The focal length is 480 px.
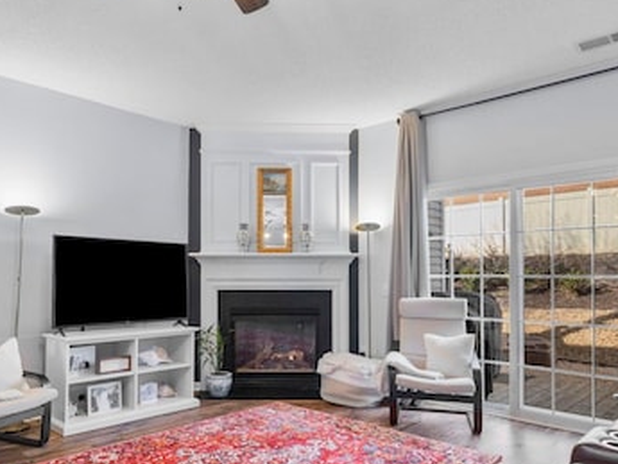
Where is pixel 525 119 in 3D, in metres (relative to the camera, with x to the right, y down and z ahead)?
(1.74, -0.90, 4.15)

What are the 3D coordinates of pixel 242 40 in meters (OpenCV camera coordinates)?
(-0.45, -1.25, 3.28)

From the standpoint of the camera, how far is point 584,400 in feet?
12.4

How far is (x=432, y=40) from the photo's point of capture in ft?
11.0

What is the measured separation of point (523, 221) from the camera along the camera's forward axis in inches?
164

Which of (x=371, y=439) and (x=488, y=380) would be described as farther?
(x=488, y=380)

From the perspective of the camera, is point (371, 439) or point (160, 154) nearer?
point (371, 439)

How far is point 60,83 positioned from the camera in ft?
12.7

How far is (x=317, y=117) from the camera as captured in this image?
4.80 metres

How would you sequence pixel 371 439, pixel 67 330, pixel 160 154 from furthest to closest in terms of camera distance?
pixel 160 154, pixel 67 330, pixel 371 439

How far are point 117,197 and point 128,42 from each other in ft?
5.28

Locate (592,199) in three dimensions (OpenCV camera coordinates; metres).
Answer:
(2.14, -0.23, 3.89)

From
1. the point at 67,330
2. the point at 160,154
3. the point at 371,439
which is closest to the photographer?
the point at 371,439

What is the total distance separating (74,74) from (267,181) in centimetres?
201

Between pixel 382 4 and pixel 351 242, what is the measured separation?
8.59ft

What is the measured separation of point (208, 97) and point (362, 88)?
1.31 m

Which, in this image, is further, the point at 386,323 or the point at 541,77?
the point at 386,323

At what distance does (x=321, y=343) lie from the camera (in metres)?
4.86

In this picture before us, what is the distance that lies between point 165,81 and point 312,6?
1504mm

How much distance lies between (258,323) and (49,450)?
2313 mm

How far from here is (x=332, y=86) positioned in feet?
13.4

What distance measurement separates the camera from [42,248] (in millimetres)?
3911

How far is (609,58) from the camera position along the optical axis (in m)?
3.70
